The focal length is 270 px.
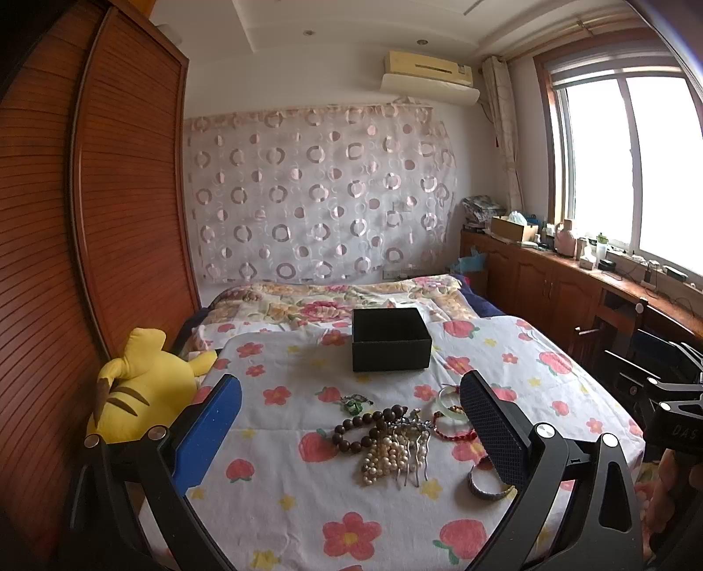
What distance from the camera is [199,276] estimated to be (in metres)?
2.12

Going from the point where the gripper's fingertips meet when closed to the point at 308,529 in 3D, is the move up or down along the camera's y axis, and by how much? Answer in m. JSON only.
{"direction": "down", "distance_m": 0.185}

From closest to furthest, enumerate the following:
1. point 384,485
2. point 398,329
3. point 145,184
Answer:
1. point 384,485
2. point 398,329
3. point 145,184

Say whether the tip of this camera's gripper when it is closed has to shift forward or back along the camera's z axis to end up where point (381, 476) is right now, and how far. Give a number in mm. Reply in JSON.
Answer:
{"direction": "forward", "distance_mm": 116}

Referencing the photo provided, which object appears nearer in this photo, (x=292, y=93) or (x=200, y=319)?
(x=200, y=319)

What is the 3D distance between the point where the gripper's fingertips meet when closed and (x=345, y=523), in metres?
0.19

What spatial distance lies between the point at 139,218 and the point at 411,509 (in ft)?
3.73

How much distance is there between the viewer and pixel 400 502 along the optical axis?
213mm

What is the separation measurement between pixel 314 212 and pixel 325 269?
1.599 feet

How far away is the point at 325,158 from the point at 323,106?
1.532 feet

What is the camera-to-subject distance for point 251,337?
21.39 inches

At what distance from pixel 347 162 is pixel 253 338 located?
1.86 metres

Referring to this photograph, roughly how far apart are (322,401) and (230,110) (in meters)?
2.35

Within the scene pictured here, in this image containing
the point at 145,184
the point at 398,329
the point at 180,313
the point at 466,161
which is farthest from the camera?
the point at 466,161

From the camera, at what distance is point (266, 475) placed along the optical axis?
245 mm

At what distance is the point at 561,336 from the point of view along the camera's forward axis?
1234 millimetres

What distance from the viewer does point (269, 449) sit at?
0.925ft

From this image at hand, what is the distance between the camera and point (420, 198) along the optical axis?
7.019 feet

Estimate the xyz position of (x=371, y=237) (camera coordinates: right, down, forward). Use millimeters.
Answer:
(174, -514, 2234)

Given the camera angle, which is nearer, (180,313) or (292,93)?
(180,313)

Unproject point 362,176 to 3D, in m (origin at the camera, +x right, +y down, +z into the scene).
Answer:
(0.093, -0.988, 2.031)

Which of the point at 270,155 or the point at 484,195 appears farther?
the point at 484,195

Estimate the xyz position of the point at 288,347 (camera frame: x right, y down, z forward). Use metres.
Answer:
(-0.121, 0.093, 0.506)

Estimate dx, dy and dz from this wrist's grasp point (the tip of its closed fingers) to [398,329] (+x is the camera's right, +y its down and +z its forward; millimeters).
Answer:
(93, 26, 397)

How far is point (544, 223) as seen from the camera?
165.7 centimetres

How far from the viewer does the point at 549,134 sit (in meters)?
1.36

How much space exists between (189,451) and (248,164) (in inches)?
88.79
